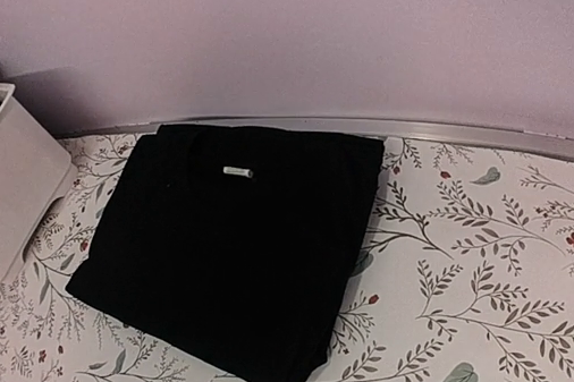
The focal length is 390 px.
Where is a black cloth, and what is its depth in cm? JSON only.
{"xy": [226, 265], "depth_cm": 32.9}
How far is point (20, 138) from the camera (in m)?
0.409
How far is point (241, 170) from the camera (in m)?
0.369
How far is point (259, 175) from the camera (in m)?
0.358
